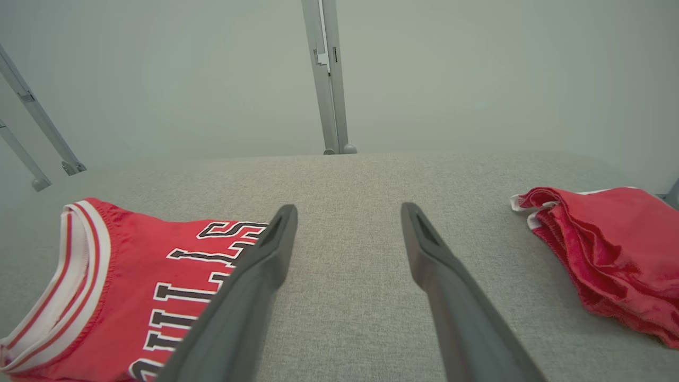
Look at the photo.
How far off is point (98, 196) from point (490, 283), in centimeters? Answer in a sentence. Point (490, 283) and point (98, 196) sit about 57.5 cm from each other.
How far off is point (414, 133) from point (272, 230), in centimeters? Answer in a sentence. Point (272, 230) and point (414, 133) sit about 69.9 cm from each other.
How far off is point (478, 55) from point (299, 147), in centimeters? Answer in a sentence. Point (299, 147) and point (478, 55) sit about 51.9 cm from each other.
